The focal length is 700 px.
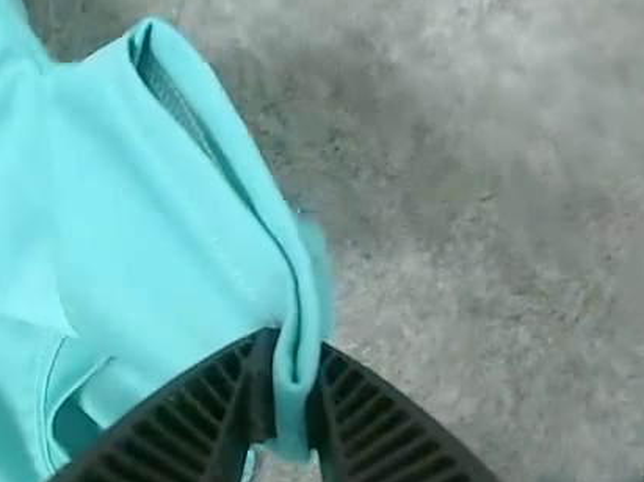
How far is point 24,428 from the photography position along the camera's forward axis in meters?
0.235

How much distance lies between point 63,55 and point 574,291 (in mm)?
219

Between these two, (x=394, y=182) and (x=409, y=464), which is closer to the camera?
(x=409, y=464)

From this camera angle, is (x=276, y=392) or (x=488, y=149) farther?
(x=488, y=149)

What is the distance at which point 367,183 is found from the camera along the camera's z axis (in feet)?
0.907

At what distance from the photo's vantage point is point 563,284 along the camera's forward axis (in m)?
0.292

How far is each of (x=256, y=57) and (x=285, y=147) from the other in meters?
0.035

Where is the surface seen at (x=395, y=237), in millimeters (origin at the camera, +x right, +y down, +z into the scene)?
(29, -2, 280)

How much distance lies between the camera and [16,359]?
0.760ft

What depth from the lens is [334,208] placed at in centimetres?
27.5

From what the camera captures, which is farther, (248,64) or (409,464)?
(248,64)

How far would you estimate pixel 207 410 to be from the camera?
11.1cm

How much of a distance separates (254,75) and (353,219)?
6.7cm

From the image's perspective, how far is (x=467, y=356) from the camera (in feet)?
0.949

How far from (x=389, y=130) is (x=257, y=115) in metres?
0.051

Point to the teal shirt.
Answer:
(25, 238)

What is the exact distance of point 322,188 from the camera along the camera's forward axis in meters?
0.274

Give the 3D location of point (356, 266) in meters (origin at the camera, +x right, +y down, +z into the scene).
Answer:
(0.014, 0.010, 0.279)
